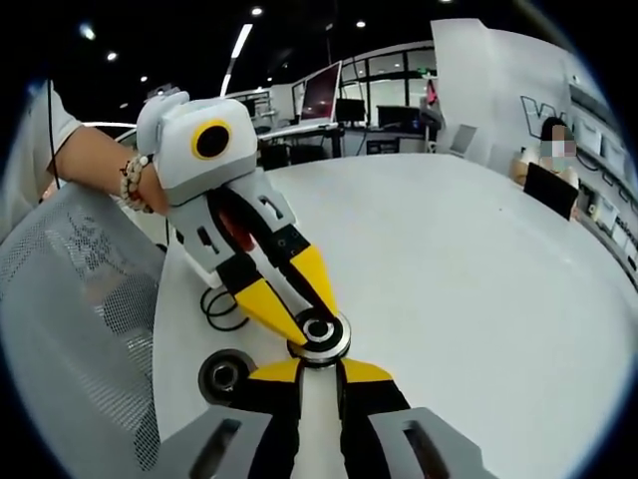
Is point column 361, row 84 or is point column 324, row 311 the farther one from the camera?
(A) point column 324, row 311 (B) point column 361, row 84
(B)
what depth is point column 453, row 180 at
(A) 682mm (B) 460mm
(B)
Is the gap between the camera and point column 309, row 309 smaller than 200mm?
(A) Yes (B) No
(A)
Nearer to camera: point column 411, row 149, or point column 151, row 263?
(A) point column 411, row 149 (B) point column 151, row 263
(B)
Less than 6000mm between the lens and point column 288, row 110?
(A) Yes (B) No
(A)
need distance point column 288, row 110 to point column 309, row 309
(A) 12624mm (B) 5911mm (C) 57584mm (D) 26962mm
(B)
